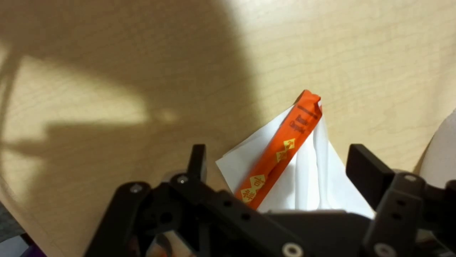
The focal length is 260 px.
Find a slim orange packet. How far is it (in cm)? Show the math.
Location: (301, 120)
Opposite edges: (270, 141), (292, 156)
Apparent size = sqrt((292 - 270)^2 + (156 - 141)^2) = 27 px
Physical size: about 2.5 cm
Depth = focal length * physical size / apparent size = 260 * 2.5 / 27 = 24.1 cm
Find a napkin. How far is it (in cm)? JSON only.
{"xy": [314, 186], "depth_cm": 25.6}
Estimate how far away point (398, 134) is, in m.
0.254
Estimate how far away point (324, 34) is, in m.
0.216
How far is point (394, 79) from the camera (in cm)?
23.5
